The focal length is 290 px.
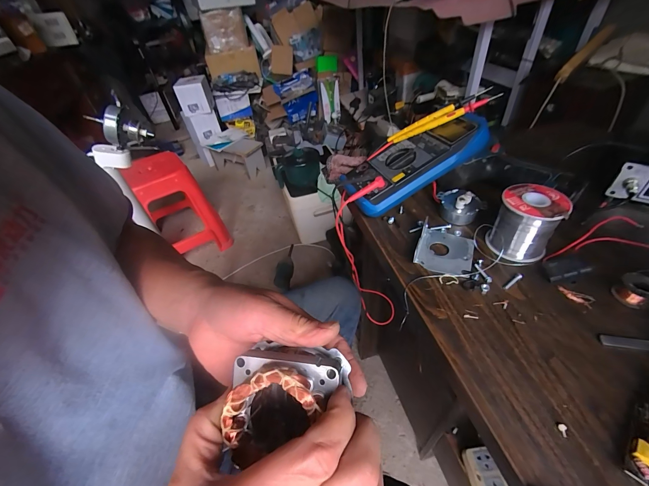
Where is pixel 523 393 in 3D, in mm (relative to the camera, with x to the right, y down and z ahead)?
(162, 123, 234)

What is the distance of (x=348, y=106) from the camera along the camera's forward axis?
1860 mm

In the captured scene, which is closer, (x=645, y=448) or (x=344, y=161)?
(x=645, y=448)

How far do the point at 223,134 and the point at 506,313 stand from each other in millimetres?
2131

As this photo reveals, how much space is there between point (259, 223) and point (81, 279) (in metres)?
1.458

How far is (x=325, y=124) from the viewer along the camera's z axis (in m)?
1.898

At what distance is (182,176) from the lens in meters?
1.252

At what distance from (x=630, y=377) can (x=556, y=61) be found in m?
1.040

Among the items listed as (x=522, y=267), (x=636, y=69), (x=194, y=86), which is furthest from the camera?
(x=194, y=86)

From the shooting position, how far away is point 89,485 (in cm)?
24.0

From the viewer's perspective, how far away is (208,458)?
0.533 feet

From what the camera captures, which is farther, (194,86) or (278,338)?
(194,86)

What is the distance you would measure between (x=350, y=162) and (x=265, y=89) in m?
2.086

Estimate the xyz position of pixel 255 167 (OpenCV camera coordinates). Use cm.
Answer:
(-48.9, -53.6, 205.2)

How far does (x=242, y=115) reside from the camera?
2.228 m

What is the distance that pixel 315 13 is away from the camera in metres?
2.302

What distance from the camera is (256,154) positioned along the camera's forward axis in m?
2.074

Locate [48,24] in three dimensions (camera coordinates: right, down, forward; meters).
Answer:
(-1.531, -1.215, 1.598)

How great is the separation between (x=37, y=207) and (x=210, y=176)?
6.812 ft

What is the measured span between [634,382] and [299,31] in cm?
284.7

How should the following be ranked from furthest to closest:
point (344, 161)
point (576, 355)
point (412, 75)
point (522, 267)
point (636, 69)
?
point (412, 75), point (636, 69), point (344, 161), point (522, 267), point (576, 355)

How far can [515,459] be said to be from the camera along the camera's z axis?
0.673 feet

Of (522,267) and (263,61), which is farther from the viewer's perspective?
(263,61)
